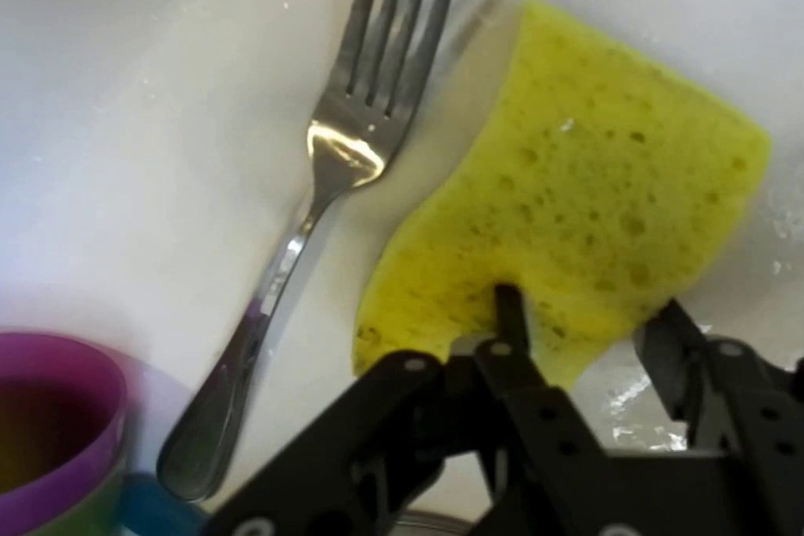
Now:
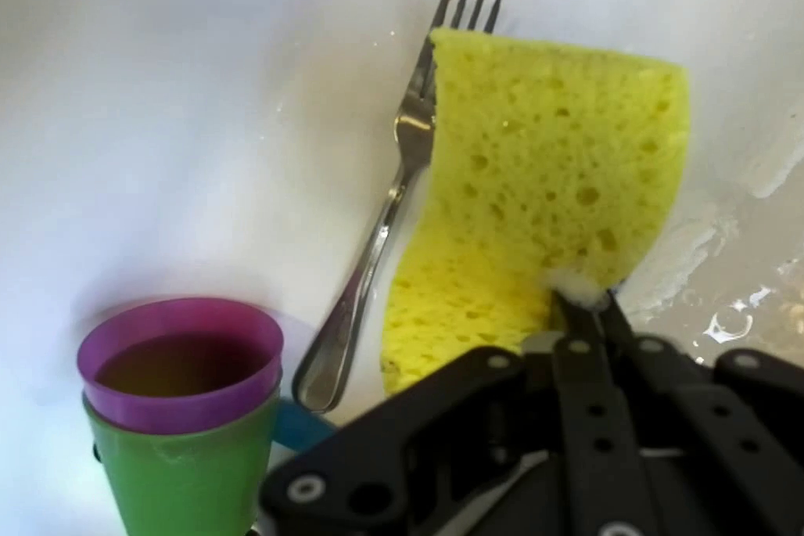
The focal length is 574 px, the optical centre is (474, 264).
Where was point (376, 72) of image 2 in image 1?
[285, 49]
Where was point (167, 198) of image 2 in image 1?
[0, 195]
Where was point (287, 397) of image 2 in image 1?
[149, 475]
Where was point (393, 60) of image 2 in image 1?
[309, 34]
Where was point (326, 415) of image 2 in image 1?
[202, 503]
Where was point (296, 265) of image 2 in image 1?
[168, 304]
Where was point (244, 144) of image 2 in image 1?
[101, 133]
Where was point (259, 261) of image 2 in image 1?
[119, 293]
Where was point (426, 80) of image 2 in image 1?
[355, 68]
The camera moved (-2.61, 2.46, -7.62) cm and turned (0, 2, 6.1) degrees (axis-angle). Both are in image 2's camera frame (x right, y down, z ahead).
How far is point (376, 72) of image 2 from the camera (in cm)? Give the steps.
In image 1: (285, 49)
Lens distortion: small
With the camera's turn undone = (285, 49) rotated by (0, -2, -6.1) degrees = (240, 69)
Parallax in x = 240 - 376 = -136 px
Pixels from centre = 240 - 474 = -234 px
Depth = (focal length · move right - pixels from centre · move ahead) / parallax = (574 · (-2.61) - (-234) · (-7.62)) / (-136) = (-1498.14 - 1783.08) / (-136) = -3281.22 / (-136) = 24.1 cm
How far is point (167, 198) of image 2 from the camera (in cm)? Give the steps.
In image 1: (0, 195)
Lens distortion: small
With the camera's turn undone = (0, 195) rotated by (0, -2, -6.1) degrees = (-40, 246)
Parallax in x = -40 - 167 = -207 px
Pixels from centre = -40 - 474 = -514 px
Depth = (focal length · move right - pixels from centre · move ahead) / parallax = (574 · (-2.61) - (-514) · (-7.62)) / (-207) = (-1498.14 - 3916.68) / (-207) = -5414.82 / (-207) = 26.2 cm
